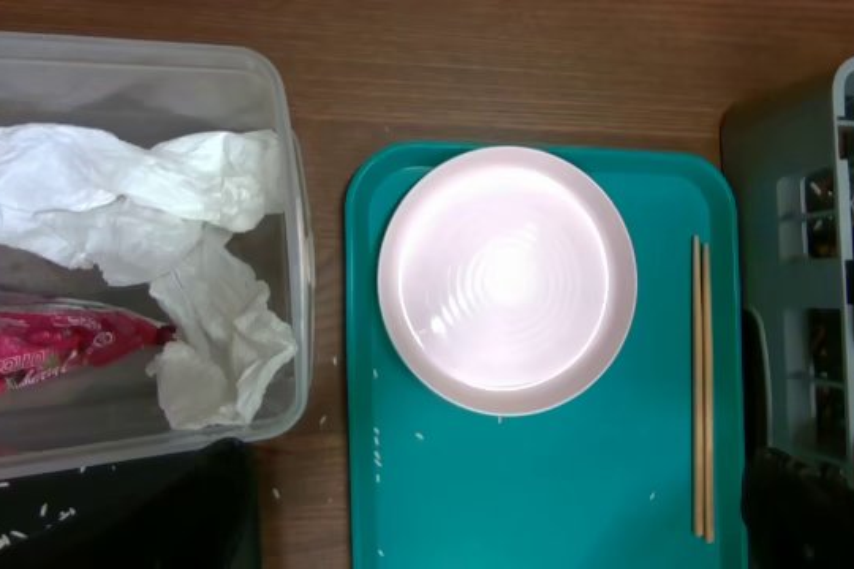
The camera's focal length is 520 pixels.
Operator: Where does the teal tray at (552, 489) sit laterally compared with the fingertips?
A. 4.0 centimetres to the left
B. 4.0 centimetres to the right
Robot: B. 4.0 centimetres to the right
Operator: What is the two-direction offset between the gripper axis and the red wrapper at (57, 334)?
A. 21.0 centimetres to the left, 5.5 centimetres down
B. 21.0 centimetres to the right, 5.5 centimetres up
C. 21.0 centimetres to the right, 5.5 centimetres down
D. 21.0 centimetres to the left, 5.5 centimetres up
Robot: A. 21.0 centimetres to the left, 5.5 centimetres down
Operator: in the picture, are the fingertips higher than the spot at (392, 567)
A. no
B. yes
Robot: B. yes
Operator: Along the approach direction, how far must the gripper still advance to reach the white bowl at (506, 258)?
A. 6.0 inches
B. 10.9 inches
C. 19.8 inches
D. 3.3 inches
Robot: B. 10.9 inches
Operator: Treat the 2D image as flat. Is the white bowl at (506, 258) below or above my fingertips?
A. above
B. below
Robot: A. above
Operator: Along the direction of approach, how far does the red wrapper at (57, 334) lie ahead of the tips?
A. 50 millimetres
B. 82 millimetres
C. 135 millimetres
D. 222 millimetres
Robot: C. 135 millimetres
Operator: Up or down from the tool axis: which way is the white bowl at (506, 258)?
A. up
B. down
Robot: B. down
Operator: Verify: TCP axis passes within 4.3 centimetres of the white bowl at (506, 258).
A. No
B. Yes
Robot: A. No
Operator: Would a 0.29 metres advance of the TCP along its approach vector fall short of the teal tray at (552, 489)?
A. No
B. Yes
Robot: A. No
